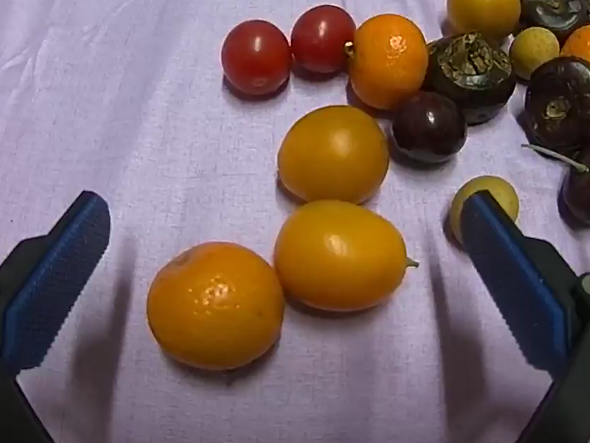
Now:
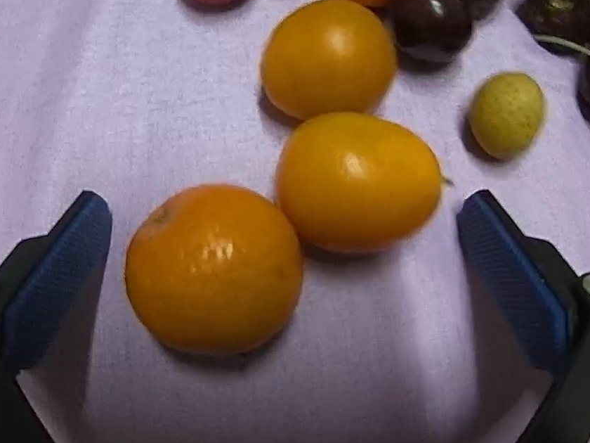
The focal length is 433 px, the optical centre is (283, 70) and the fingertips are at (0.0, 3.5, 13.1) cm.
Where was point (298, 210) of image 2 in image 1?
[288, 271]
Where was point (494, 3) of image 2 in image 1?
[495, 110]
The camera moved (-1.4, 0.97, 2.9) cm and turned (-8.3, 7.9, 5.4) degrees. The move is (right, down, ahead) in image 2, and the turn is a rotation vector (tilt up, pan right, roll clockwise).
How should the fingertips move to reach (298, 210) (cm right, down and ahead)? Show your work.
Same point in image 1: (288, 271)
Lens distortion: noticeable, but triangulation still works here
Corrected for the turn = (288, 271) rotated by (8.3, -7.9, -5.4) degrees = (245, 201)
Disparity in x = 245 - 298 = -53 px
Pixels from centre = 245 - 283 = -38 px
Depth = (focal length * move right - pixels from centre * move ahead) / disparity = (433 * (-1.4) - (-38) * 2.9) / (-53) = (-606.2 - (-110.2)) / (-53) = -496 / (-53) = 9.4 cm
Right of the camera: about 0.3 cm
Down from the camera: about 3.2 cm
Offset = (right, down, depth) - fingertips = (0.3, 3.2, 9.4) - (0.0, 3.5, 13.1) = (0.3, -0.3, -3.7) cm
Between the fingers? maybe
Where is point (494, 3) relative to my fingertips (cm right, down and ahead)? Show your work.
Same point in image 1: (495, 110)
Lens distortion: noticeable, but triangulation still works here
Corrected for the turn = (495, 110) rotated by (8.3, -7.9, -5.4) degrees = (425, 30)
Disparity in x = 425 - 494 = -69 px
Pixels from centre = 425 - 283 = 142 px
Depth = (focal length * move right - pixels from centre * move ahead) / disparity = (433 * (-1.4) - 142 * 2.9) / (-69) = (-606.2 - 411.8) / (-69) = -1018 / (-69) = 14.8 cm
Right of the camera: about 7.9 cm
Down from the camera: about -2.5 cm
Offset = (right, down, depth) - fingertips = (7.9, -2.5, 14.8) - (0.0, 3.5, 13.1) = (7.9, -6.0, 1.7) cm
Between the fingers? no
